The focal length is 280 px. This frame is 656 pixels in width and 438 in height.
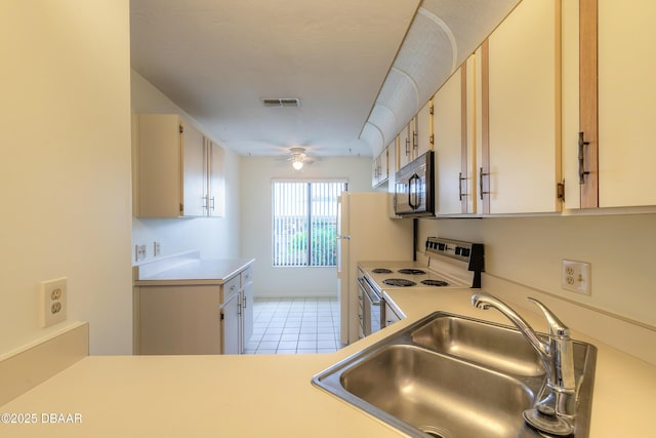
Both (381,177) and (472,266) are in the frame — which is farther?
(381,177)

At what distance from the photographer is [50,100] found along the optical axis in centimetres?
78

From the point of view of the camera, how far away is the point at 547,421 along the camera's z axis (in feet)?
2.07

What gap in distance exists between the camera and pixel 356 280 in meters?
2.97

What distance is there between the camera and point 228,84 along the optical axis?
225 centimetres

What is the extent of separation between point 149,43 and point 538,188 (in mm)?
2200

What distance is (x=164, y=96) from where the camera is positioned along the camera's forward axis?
2447 millimetres

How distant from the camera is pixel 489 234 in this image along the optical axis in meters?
1.74

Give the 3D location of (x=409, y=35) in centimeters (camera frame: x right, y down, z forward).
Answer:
(50, -113, 171)

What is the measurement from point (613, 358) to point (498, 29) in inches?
49.2

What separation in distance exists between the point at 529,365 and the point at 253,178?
4.50 metres

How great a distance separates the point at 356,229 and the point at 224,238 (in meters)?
2.09

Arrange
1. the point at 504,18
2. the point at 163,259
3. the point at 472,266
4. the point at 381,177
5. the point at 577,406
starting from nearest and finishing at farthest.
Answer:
the point at 577,406
the point at 504,18
the point at 472,266
the point at 163,259
the point at 381,177

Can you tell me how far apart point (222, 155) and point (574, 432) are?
324 centimetres

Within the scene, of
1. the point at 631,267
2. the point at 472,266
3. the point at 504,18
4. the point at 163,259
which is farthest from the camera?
the point at 163,259

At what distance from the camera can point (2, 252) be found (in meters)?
0.66

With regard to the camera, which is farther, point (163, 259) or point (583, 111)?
point (163, 259)

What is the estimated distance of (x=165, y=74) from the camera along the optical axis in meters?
2.10

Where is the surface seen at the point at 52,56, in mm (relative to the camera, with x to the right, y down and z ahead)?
(-777, -457, 787)

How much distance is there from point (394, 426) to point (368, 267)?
2196mm

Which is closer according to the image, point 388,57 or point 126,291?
point 126,291

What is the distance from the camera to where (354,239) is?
9.94 ft

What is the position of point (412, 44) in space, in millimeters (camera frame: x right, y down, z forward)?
(543, -1119, 1791)
